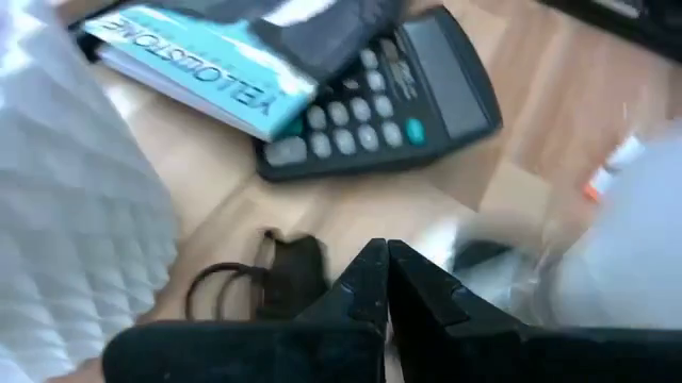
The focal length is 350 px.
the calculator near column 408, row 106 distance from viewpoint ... 21 cm.
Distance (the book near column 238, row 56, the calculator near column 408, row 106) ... 11 cm.
